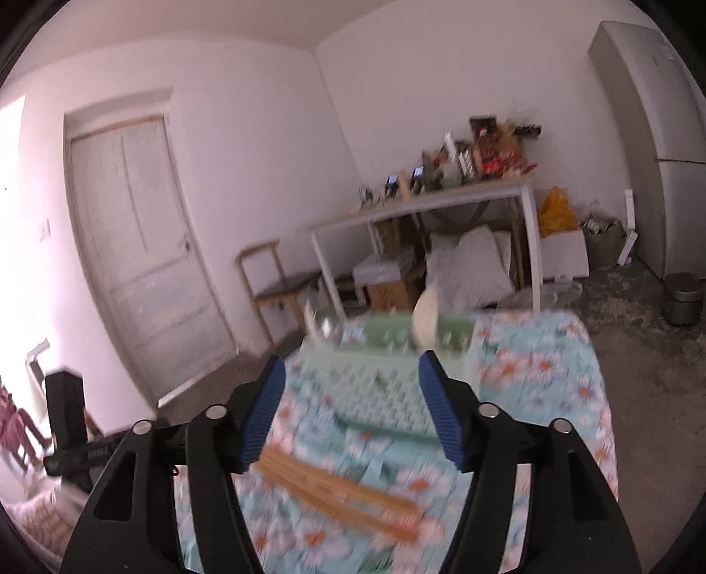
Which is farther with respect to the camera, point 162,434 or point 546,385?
point 546,385

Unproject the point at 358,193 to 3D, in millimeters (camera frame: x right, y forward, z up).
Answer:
(97, 2642, 1003)

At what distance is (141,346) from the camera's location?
4.558ft

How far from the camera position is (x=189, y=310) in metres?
1.669

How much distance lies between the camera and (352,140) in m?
2.471

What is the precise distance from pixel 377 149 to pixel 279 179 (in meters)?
1.008

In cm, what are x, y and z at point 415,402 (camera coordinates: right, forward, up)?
(6.6, 24.8, -10.9)

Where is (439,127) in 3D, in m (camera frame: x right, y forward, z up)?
(0.750, 1.872, 1.370)

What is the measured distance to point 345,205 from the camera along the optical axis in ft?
8.227

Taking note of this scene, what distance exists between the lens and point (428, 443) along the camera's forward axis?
0.861ft

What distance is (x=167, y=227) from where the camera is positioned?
152.4cm

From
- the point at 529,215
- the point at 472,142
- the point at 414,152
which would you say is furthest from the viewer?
the point at 414,152

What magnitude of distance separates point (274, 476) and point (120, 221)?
72.77 inches

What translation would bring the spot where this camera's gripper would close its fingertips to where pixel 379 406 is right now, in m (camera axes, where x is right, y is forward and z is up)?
(0.032, 0.153, -0.090)

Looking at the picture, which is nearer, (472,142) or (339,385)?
(339,385)

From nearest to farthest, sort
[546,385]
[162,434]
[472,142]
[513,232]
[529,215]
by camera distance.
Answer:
1. [162,434]
2. [546,385]
3. [529,215]
4. [513,232]
5. [472,142]

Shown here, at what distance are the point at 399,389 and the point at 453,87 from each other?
2.372 meters

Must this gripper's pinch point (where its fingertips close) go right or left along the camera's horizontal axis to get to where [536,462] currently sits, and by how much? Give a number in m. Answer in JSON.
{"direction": "right", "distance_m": 0.055}

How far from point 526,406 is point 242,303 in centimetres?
179.0

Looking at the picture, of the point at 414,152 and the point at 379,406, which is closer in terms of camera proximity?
the point at 379,406

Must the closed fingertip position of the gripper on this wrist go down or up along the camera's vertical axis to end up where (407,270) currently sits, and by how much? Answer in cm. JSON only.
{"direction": "up", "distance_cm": 15.8}

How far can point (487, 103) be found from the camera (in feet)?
5.007

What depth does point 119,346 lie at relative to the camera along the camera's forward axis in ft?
3.958

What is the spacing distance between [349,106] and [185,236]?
2001mm

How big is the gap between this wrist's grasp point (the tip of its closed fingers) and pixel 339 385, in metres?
0.184

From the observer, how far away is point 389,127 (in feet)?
7.084

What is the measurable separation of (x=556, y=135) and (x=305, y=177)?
208.7 cm
